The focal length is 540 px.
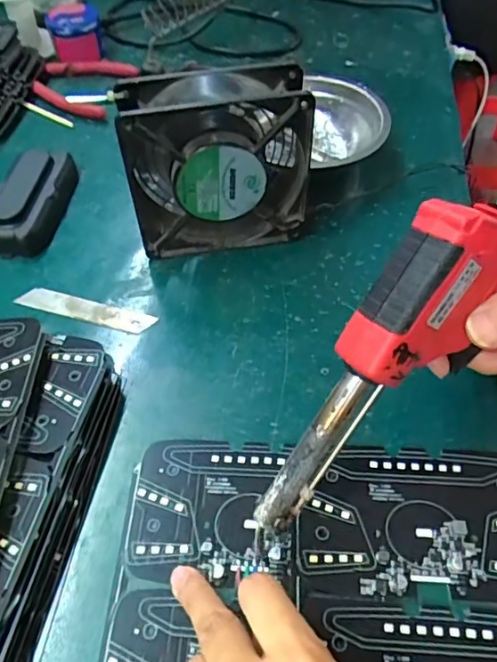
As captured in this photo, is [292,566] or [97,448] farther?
[97,448]

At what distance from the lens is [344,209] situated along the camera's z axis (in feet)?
1.37

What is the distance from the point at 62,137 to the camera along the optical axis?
48.6 centimetres

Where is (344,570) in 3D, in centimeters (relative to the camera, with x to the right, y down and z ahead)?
(4.8, 12.0, 27.1)

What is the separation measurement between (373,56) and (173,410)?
44.2 centimetres

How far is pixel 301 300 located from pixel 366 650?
0.21m

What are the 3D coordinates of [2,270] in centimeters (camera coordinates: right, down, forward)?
(-18.4, -4.5, 39.6)

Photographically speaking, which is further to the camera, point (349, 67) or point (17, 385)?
point (349, 67)

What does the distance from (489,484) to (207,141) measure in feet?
0.86

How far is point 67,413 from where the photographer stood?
0.30m

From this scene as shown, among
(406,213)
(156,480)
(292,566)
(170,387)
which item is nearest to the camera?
(292,566)

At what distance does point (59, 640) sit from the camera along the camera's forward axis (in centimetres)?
25.7

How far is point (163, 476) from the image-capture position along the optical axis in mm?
303

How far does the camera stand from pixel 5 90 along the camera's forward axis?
49.2cm

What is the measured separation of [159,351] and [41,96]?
321 millimetres

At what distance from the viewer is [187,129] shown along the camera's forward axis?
1.144ft

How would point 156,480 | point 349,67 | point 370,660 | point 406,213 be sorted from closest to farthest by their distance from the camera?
point 370,660
point 156,480
point 406,213
point 349,67

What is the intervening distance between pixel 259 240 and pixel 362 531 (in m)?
0.22

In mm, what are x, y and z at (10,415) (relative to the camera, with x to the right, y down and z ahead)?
(-128, 45, 287)

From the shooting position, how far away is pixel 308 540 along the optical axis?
0.28 metres

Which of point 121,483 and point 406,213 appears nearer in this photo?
point 121,483

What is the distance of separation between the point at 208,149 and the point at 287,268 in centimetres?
10.6

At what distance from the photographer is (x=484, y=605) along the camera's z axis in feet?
0.86
